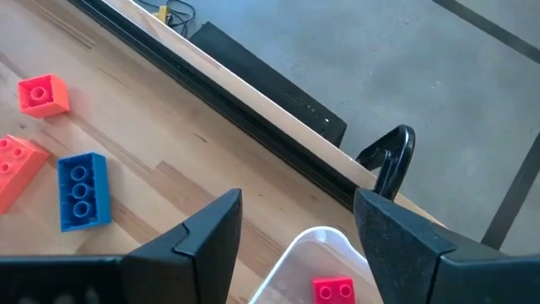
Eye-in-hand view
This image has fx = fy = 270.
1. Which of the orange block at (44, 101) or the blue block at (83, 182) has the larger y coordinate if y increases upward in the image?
the orange block
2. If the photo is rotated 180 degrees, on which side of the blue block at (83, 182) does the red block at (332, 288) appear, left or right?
left
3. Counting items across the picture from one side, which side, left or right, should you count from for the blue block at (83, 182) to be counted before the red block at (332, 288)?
left
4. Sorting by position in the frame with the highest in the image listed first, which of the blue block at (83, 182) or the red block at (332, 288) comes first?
the blue block
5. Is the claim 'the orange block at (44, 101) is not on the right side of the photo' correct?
yes
